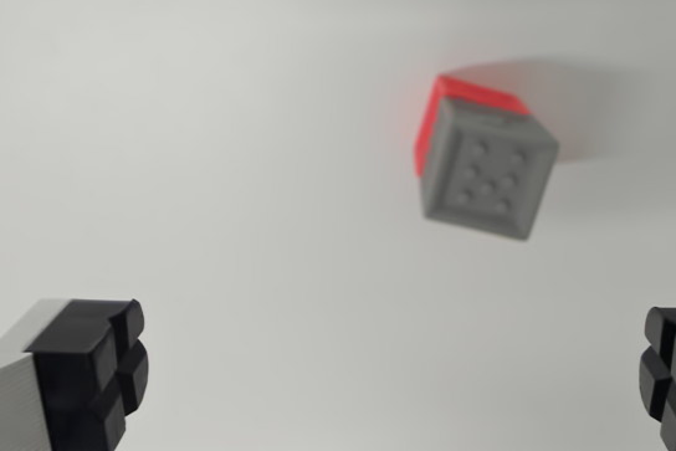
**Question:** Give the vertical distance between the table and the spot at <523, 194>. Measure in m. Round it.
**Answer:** 0.10 meters

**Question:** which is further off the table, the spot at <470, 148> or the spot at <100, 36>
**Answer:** the spot at <470, 148>

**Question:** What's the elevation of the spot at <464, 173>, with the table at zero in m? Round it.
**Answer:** 0.10 meters

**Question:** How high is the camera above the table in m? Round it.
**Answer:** 0.40 meters

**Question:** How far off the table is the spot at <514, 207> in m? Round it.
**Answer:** 0.10 meters

